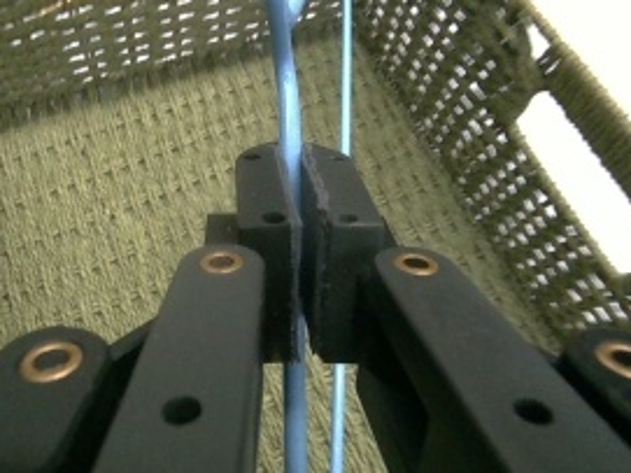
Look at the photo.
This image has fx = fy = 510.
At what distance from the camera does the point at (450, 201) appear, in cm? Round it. 30 centimeters
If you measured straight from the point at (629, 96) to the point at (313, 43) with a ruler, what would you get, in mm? 216 millimeters
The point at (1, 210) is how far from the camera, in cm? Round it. 25 centimeters
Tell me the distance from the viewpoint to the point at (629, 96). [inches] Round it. 14 inches
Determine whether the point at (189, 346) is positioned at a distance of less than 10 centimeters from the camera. Yes
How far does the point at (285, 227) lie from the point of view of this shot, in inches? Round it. 4 inches
